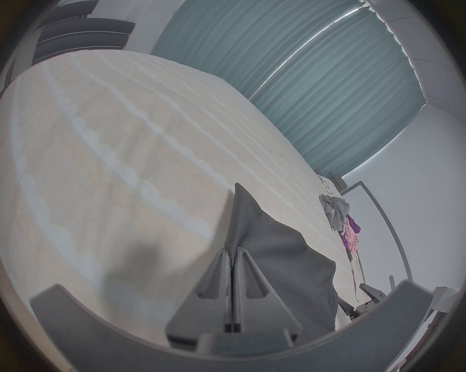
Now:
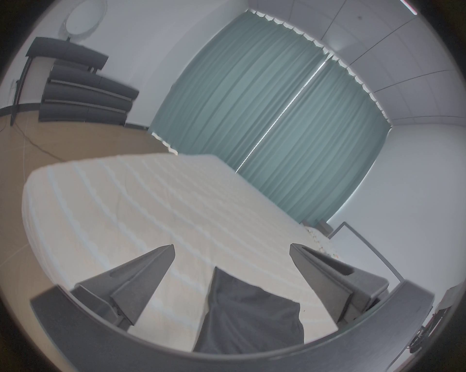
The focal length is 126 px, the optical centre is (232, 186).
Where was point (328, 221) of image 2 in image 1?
[343, 177]
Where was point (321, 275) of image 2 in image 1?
on the gripper
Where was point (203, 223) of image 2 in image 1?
[178, 100]
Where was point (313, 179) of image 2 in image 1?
[336, 124]
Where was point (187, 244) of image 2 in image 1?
[130, 106]
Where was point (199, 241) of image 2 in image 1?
[157, 110]
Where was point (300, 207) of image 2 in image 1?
[315, 154]
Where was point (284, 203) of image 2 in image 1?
[299, 145]
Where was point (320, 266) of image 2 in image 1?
on the gripper
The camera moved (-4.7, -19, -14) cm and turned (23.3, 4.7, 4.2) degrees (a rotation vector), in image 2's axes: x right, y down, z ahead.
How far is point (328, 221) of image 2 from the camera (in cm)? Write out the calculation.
Match in image 1: (343, 177)
Lens distortion: too large to triangulate
Estimated depth ~ 170.9 cm
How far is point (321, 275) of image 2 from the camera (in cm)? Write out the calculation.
Match in image 1: it moves with the camera, so can't triangulate
Estimated depth ~ 5.0 cm
